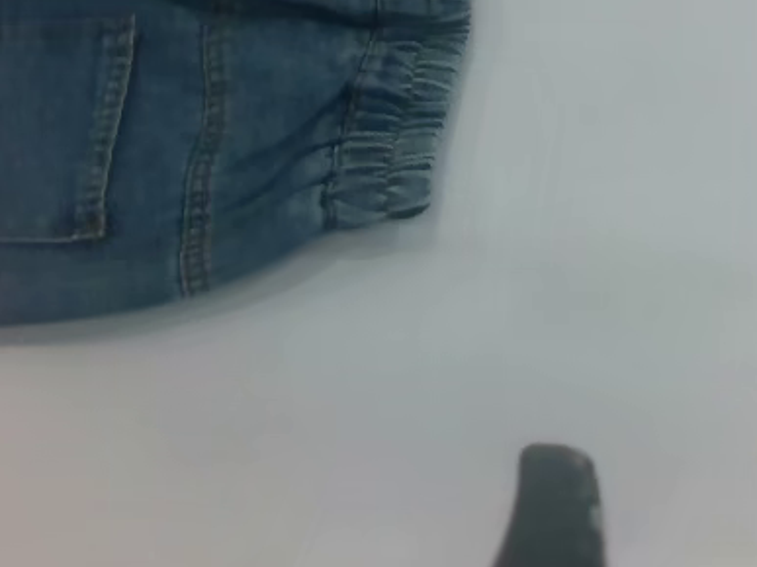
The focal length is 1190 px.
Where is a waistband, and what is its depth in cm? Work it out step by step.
Position in the image: (415, 42)
Edge pixels: (374, 30), (462, 48)
Size in the image = √((462 − 374)² + (48 − 30)²) = 90 px
True size ≈ 3.9 cm
Distance from the camera = focal length × true size / size in the image = 1190 × 3.9 / 90 = 51.6 cm
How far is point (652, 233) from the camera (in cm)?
46.7
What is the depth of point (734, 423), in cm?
42.5
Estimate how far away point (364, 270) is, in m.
0.46
